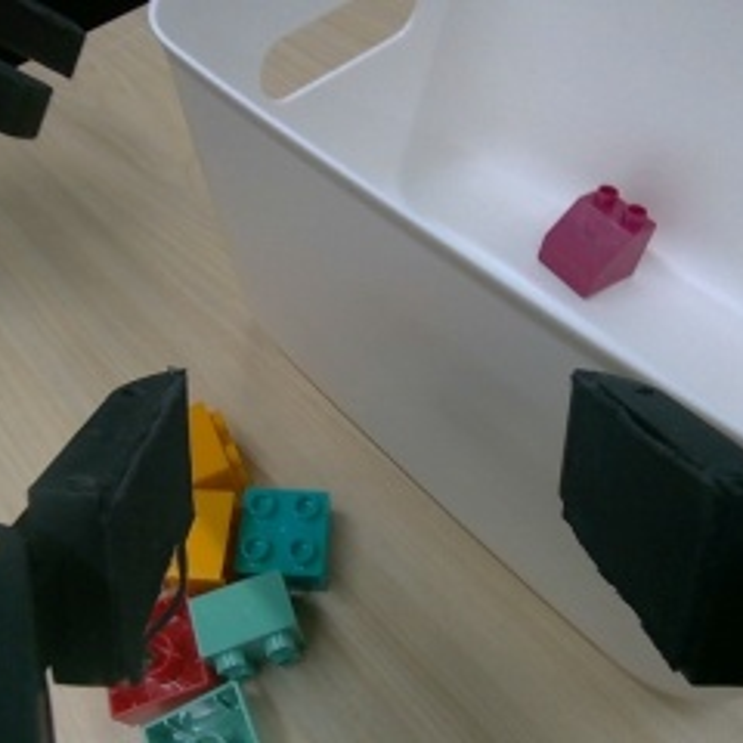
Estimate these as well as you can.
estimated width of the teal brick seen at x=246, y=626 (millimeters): 30
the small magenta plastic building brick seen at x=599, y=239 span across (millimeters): 39
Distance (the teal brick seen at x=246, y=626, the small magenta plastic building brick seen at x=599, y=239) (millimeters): 212
